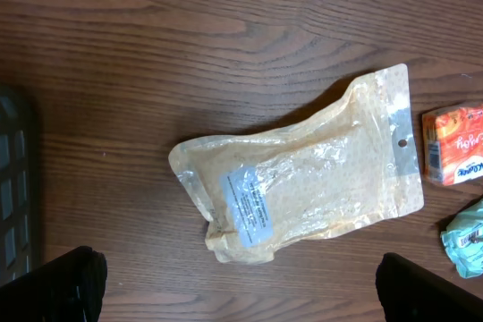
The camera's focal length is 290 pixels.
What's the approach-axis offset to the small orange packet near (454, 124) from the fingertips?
Estimated 197 millimetres.
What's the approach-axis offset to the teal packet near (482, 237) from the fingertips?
Estimated 181 millimetres.
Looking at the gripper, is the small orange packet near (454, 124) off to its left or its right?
Right, as far as I can tell.
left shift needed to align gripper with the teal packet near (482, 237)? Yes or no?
no
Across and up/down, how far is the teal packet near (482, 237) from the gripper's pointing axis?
It's 273 millimetres to the right and 145 millimetres down in the gripper's frame.
